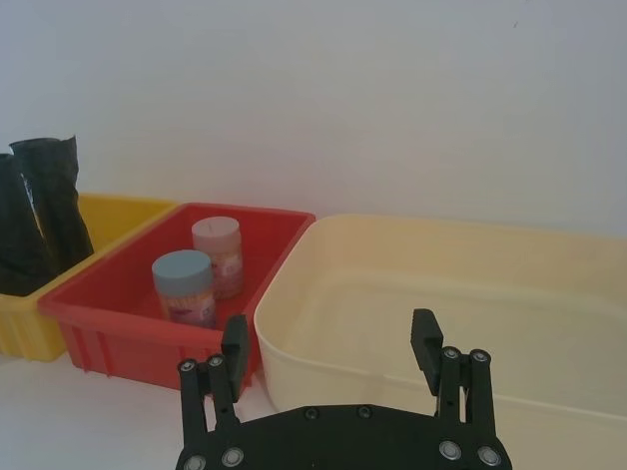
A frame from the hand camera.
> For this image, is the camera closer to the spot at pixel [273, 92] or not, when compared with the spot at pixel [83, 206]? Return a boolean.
true
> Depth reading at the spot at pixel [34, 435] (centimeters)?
28.3 centimetres
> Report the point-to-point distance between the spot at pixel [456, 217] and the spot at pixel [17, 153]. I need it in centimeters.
47.6 centimetres
